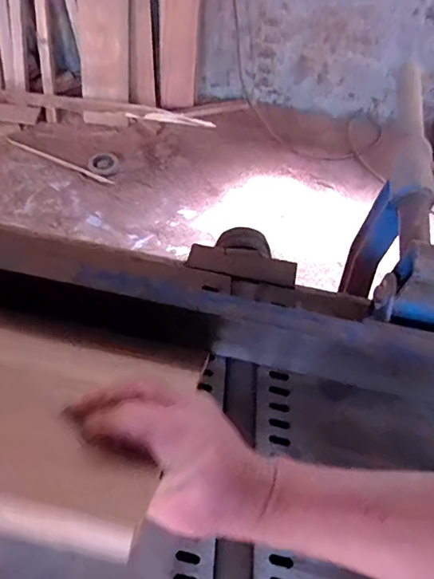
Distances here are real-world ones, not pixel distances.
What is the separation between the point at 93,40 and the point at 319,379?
1621 mm

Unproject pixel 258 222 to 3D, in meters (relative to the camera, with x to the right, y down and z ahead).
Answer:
(0.149, -0.236, 1.634)

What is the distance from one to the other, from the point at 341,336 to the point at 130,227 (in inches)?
47.93

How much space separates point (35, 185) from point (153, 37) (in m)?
0.714

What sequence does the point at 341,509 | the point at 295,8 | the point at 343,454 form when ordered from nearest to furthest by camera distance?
the point at 341,509
the point at 343,454
the point at 295,8

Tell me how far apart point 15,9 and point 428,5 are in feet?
4.736

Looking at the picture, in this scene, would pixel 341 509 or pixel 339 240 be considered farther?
pixel 339 240

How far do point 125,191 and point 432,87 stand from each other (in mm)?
1224

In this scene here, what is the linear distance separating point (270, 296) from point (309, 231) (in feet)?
3.611

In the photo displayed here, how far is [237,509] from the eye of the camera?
11.50 inches

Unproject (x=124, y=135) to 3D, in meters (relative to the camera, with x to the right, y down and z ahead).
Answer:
(-0.363, -0.603, 1.798)

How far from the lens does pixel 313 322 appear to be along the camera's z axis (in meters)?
0.496

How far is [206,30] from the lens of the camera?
173.4cm

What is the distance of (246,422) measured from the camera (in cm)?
53.7

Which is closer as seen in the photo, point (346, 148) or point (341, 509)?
point (341, 509)

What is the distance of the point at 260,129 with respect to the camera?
174.8 cm

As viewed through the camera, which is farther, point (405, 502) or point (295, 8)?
point (295, 8)

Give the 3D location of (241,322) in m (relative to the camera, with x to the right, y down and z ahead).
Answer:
(0.027, 0.036, 0.502)

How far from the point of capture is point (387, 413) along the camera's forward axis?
0.544 metres

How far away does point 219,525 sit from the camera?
11.40 inches

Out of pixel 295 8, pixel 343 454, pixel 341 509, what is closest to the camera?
pixel 341 509

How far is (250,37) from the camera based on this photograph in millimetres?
1728

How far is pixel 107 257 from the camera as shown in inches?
24.96
